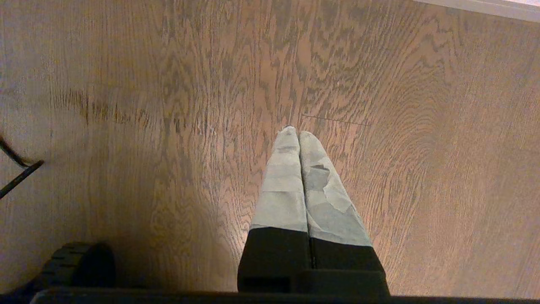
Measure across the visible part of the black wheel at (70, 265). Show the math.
Physical size ≈ 12.5 cm
Endpoints: (44, 266), (114, 264)
Size in the image = √((114 - 44)² + (266 - 264)²) = 70 px
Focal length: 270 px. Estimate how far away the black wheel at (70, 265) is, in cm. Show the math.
Depth = focal length × physical size / size in the image = 270 × 12.5 / 70 = 48.2 cm
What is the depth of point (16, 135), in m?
0.51
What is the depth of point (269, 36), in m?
0.48
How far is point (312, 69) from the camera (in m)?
0.49
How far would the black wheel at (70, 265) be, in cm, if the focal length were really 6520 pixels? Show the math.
Depth = focal length × physical size / size in the image = 6520 × 12.5 / 70 = 1164.3 cm
